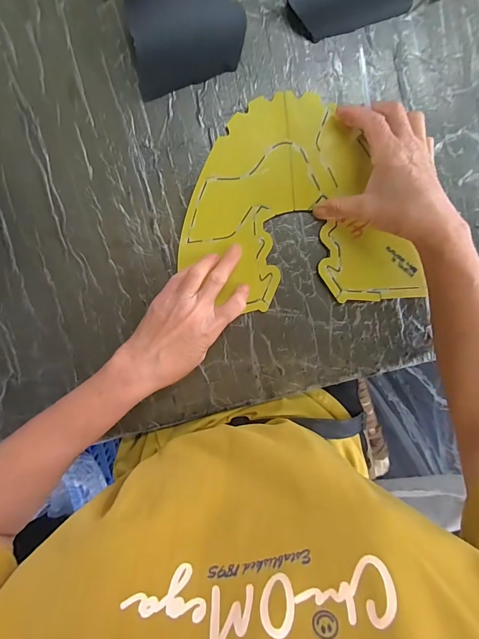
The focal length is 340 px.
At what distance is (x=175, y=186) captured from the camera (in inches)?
13.92

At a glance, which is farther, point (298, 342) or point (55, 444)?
point (298, 342)

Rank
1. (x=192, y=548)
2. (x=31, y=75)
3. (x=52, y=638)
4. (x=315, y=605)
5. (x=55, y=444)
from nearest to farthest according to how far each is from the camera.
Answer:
1. (x=52, y=638)
2. (x=315, y=605)
3. (x=192, y=548)
4. (x=55, y=444)
5. (x=31, y=75)

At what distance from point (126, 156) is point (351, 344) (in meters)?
0.318

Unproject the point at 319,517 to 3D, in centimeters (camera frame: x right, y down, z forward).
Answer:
(4.9, 12.4, 22.1)

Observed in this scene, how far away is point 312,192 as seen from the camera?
354 mm

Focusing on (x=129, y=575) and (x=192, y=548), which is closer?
(x=129, y=575)

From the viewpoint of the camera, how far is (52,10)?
31.4 cm

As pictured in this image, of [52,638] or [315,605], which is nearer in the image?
[52,638]

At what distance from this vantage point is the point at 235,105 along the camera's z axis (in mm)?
340

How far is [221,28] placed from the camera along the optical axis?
1.044ft

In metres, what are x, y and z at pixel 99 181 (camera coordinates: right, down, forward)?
(-0.150, -0.149, 0.348)

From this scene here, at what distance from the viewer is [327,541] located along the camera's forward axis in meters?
0.208

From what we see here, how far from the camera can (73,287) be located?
1.200 ft

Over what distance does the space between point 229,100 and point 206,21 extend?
0.072 m

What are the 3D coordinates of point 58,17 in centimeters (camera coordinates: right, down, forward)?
(-18.1, -30.2, 31.5)

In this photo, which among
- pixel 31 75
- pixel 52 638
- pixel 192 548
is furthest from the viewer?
pixel 31 75

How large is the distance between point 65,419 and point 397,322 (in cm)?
34.9

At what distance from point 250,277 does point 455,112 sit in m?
0.267

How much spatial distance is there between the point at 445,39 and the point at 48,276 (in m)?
0.479

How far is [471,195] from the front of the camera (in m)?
0.360

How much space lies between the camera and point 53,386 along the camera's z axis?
15.06 inches

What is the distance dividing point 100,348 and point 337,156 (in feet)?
1.079
